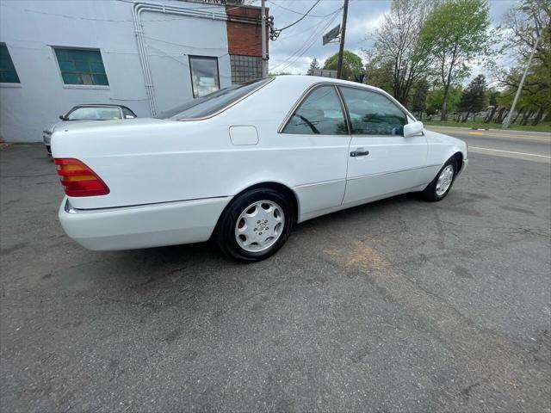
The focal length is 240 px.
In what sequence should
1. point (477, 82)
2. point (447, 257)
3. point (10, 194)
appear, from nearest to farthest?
point (447, 257), point (10, 194), point (477, 82)

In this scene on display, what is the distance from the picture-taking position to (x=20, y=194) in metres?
3.94

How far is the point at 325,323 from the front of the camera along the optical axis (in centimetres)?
159

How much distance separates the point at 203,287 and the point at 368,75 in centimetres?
4089

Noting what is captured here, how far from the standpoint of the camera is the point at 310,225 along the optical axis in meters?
2.90

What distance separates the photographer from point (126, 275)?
203 centimetres

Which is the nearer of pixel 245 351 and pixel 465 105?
pixel 245 351

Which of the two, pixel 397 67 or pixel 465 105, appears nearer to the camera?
pixel 397 67

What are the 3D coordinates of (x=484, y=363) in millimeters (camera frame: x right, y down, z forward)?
(1177, 886, 1357)

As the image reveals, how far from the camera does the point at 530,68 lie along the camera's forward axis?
24.3 m

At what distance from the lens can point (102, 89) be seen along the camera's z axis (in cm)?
955

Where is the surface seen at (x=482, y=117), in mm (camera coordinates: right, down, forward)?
(55663, -23955, 64750)

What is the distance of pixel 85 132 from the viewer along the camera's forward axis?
1381 millimetres

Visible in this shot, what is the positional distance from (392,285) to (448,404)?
848 mm

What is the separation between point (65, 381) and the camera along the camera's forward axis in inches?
49.2

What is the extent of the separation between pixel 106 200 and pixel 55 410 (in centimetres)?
105

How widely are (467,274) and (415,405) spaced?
4.60ft

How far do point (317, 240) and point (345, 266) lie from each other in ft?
1.58

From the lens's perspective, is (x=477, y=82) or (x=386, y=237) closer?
(x=386, y=237)

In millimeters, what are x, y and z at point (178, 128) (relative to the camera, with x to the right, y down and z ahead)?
(-629, -506, 1563)

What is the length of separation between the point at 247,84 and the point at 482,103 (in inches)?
2953

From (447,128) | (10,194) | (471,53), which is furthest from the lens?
(471,53)

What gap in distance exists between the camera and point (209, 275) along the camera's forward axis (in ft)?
6.67
